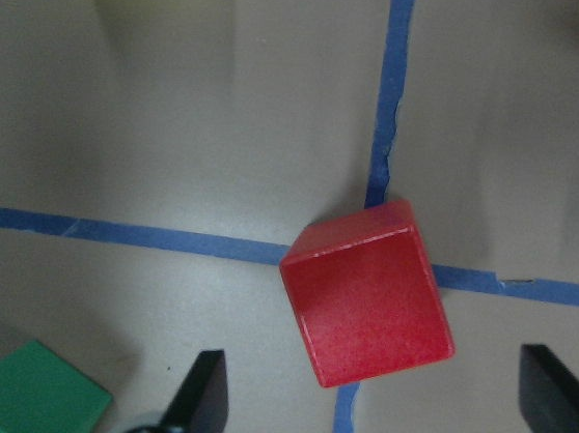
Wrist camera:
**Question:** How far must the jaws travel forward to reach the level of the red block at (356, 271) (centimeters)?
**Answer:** 0.6 centimetres

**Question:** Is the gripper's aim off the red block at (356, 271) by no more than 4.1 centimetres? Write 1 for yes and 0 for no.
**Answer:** 1

